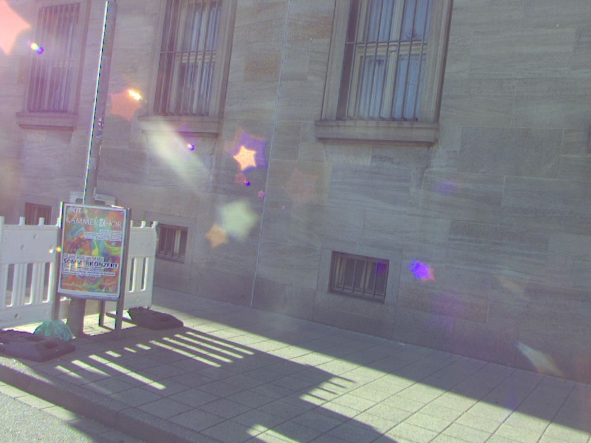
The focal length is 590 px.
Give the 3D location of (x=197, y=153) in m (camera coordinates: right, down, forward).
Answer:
(-1.50, -1.00, 9.10)

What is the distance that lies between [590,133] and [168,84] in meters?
6.43

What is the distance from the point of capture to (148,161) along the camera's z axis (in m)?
9.68

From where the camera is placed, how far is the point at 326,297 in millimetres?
7744

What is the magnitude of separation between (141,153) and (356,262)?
4.17 m

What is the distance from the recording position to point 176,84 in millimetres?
9809

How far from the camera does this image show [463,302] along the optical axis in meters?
6.81

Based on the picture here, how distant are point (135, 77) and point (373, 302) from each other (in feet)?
18.0

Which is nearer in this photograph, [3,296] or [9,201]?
[3,296]

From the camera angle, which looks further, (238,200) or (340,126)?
(238,200)

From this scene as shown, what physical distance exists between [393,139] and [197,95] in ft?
12.1

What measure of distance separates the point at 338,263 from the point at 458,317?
1742mm

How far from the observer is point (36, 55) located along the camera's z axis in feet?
37.5

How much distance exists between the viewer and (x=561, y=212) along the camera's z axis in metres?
6.30

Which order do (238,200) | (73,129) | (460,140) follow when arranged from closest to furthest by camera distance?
(460,140) < (238,200) < (73,129)

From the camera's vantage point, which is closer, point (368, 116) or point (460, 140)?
point (460, 140)

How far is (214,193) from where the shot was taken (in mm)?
8866

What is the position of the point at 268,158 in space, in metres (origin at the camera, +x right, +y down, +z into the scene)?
(-0.38, -0.85, 8.40)

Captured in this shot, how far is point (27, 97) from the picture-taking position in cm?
1143

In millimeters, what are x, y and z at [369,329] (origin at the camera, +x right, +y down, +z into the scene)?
(926, 1306, 7405)

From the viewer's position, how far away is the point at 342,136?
7673mm

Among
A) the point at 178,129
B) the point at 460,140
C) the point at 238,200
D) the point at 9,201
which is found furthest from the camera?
the point at 9,201

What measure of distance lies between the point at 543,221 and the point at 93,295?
15.6ft
